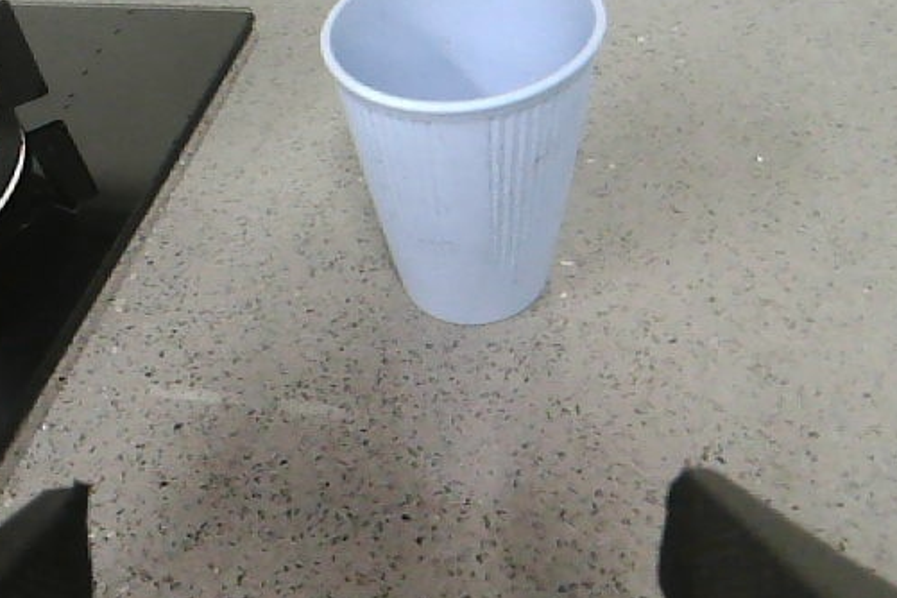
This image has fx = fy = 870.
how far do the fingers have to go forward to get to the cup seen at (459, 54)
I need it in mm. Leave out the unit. 212
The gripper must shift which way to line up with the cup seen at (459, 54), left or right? right
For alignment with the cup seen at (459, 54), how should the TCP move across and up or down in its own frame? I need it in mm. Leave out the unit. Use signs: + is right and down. (29, -45)
